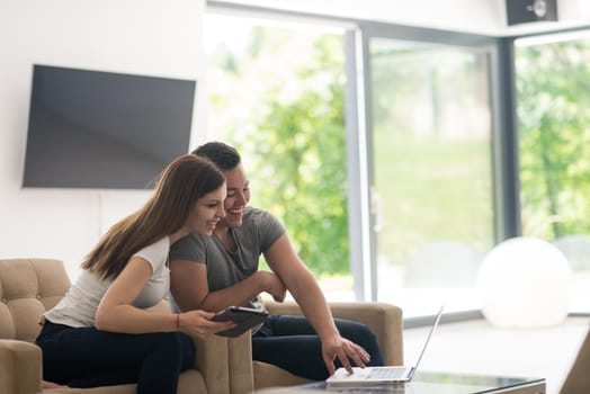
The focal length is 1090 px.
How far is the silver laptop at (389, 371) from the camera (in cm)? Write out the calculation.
Opposite edges: (326, 381), (445, 306)
Physical size ≈ 40.8 cm
Size in the image = √((445 - 326)² + (381 - 306)²) = 141 px
Depth = focal length · physical size / size in the image = 1090 · 40.8 / 141 = 315.4 cm
